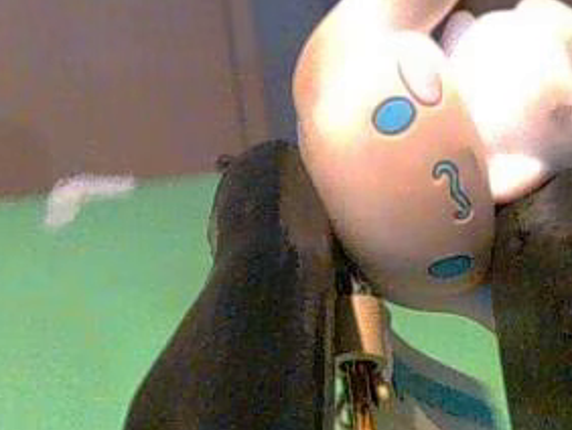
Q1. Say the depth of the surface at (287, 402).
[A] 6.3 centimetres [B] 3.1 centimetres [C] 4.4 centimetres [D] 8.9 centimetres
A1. A

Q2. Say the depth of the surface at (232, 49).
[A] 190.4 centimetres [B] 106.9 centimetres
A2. B

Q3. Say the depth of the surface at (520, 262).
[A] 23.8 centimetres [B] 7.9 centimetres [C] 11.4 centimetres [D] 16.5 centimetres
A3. B

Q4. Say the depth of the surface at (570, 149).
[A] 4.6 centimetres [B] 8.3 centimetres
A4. B

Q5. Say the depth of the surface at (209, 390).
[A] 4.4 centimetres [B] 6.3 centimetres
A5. B

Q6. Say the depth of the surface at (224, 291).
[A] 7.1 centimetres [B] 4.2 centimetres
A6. A

